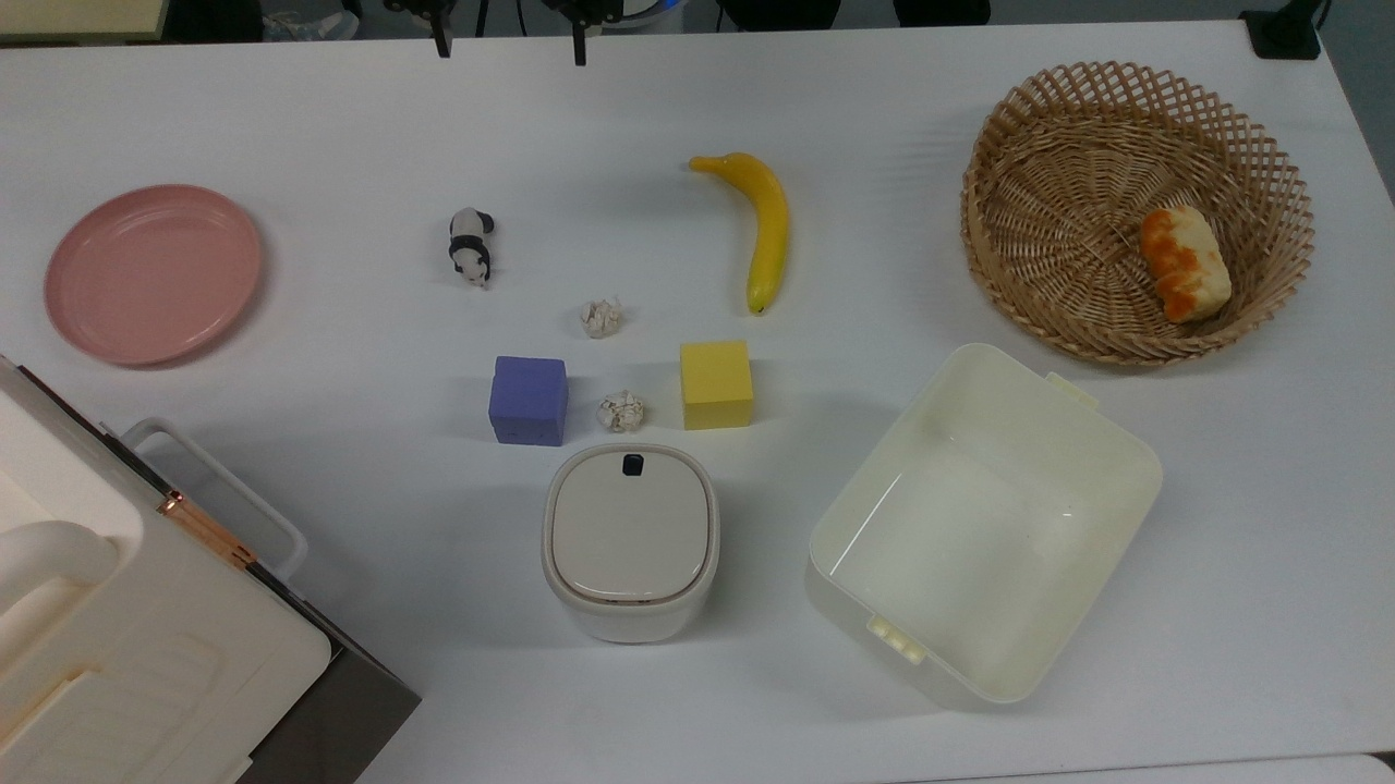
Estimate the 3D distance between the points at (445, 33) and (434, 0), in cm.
3.7
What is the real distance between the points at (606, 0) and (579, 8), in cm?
2.0
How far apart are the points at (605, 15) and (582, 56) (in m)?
0.044
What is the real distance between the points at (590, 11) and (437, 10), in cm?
9.8
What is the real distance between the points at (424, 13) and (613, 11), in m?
0.122
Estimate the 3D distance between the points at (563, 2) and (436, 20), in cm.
9.0
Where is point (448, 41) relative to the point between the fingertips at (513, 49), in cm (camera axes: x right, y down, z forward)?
-4.3, -0.2, -1.0
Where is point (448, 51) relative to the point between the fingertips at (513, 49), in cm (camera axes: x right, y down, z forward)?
-4.3, 0.5, -0.9
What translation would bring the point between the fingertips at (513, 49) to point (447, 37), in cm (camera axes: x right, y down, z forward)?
-4.4, -0.5, -1.0
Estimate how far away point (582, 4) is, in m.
0.632
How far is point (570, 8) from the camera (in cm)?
62.3
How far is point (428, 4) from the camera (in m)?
0.622
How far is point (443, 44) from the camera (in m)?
0.657
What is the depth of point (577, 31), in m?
0.643
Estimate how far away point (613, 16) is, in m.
0.629
